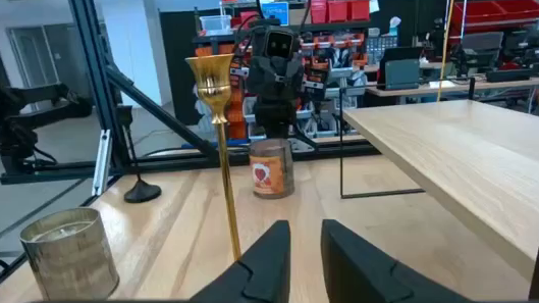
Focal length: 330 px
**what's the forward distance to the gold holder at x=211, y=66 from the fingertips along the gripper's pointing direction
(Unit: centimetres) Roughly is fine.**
13

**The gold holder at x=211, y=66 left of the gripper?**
Yes.

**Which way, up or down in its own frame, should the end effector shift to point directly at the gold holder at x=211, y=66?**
up

